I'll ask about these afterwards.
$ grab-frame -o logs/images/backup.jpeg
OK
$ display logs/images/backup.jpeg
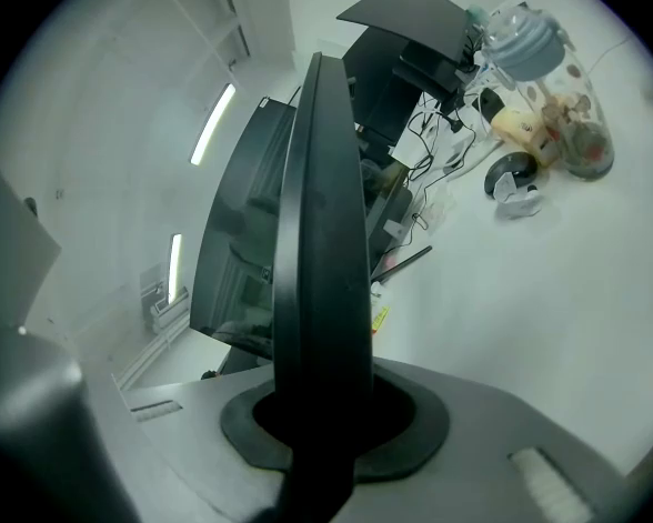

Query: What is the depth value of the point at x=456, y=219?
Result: about 268 millimetres
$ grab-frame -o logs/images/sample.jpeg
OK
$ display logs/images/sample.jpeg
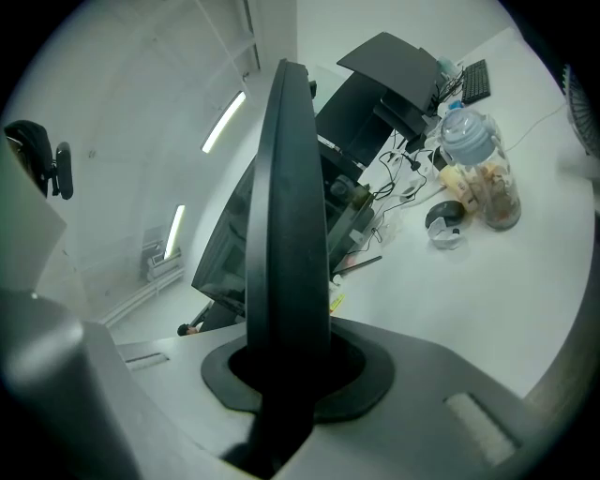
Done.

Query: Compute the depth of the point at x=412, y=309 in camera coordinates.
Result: about 211 millimetres
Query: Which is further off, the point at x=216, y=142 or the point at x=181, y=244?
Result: the point at x=181, y=244
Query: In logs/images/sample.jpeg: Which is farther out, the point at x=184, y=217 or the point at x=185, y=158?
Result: the point at x=184, y=217
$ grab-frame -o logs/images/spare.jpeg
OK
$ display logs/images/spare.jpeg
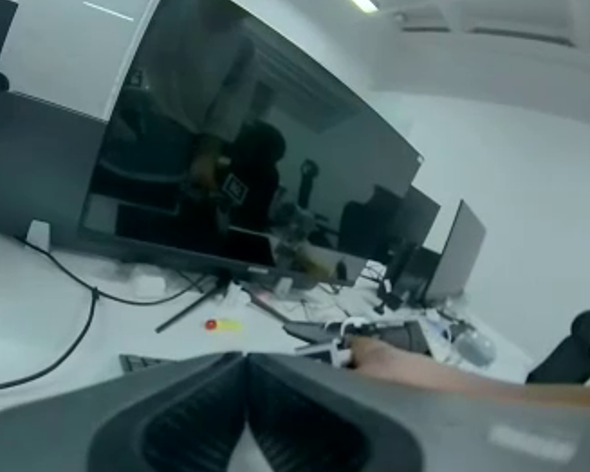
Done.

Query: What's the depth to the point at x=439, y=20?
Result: about 2867 millimetres
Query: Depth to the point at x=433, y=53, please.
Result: about 2981 millimetres
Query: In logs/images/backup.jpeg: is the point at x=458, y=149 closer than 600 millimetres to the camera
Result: yes
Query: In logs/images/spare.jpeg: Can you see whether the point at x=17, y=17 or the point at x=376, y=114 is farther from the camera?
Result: the point at x=17, y=17
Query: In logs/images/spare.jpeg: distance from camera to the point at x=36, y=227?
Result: about 337 millimetres
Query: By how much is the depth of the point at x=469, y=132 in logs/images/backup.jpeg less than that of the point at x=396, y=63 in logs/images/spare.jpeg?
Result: 3073 millimetres
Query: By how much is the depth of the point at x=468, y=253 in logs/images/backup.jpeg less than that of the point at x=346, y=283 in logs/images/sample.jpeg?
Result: 250 millimetres
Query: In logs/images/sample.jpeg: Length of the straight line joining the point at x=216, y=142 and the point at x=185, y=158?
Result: about 793 millimetres
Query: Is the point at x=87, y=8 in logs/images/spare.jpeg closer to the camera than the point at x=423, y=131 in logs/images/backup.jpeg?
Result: no
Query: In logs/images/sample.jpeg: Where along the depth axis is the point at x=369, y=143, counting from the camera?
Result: about 621 millimetres
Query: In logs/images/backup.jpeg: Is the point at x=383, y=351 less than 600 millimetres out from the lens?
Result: yes
